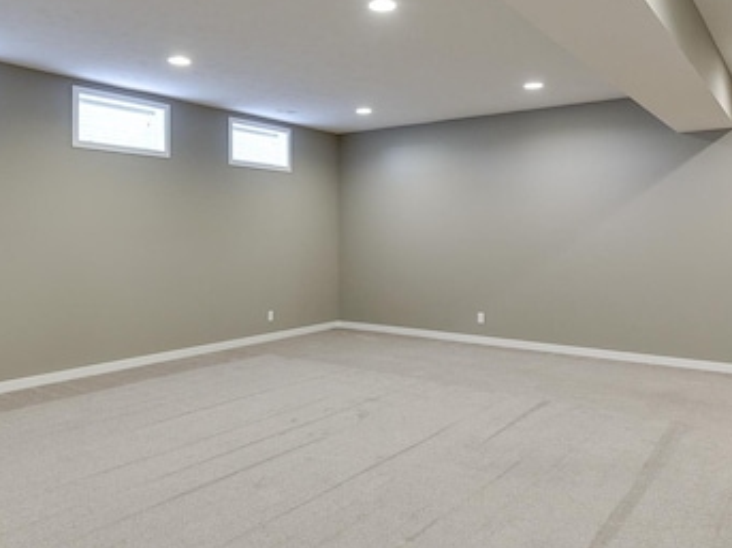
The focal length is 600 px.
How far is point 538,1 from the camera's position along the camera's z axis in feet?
7.91

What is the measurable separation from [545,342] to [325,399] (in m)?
2.98

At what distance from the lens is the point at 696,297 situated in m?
5.55

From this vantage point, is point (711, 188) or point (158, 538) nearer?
point (158, 538)

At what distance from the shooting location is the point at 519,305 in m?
6.63

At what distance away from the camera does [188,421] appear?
4031mm

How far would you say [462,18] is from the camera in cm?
363

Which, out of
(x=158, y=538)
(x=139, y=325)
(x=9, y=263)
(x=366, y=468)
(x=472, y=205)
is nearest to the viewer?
(x=158, y=538)

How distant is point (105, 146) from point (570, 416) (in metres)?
4.51

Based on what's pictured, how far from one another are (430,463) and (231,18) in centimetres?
289

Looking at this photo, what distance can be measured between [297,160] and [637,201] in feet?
12.9

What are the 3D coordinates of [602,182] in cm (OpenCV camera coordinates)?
(240, -93, 600)

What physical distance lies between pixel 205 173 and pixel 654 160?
4523 millimetres

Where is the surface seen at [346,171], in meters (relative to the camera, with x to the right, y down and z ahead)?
(-0.25, -1.38, 7.93)

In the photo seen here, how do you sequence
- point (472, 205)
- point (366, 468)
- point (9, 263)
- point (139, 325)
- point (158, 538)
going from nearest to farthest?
point (158, 538) < point (366, 468) < point (9, 263) < point (139, 325) < point (472, 205)

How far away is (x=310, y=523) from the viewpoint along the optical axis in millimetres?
2620

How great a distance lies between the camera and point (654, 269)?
5.76 metres

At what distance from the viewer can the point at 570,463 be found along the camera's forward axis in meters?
3.28

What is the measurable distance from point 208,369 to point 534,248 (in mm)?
3604

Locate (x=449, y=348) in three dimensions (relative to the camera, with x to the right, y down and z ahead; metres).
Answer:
(0.92, 0.81, 6.64)

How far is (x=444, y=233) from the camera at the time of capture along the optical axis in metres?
7.14

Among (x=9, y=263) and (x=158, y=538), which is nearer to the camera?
(x=158, y=538)

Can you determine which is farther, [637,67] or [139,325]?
[139,325]
